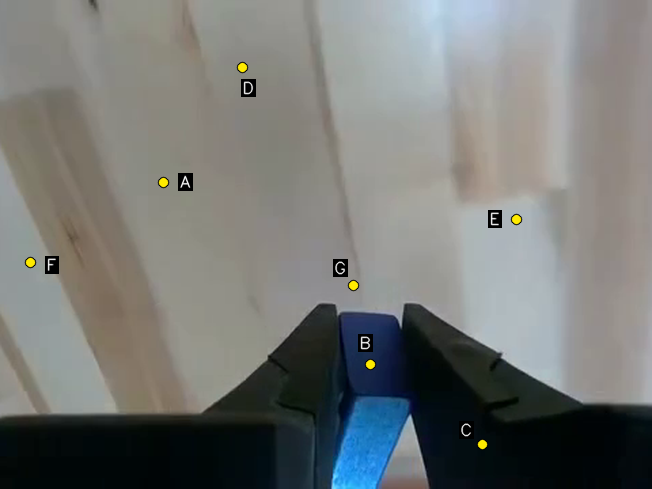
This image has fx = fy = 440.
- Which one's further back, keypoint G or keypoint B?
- Keypoint G
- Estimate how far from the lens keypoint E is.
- Around 0.179 m
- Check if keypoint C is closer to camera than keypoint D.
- Yes
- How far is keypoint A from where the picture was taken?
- Around 0.179 m
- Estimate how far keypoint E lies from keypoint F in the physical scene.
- Around 0.210 m
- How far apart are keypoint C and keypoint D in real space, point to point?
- Around 0.145 m
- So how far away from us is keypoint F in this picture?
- Around 0.195 m
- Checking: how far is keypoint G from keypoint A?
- Around 0.090 m
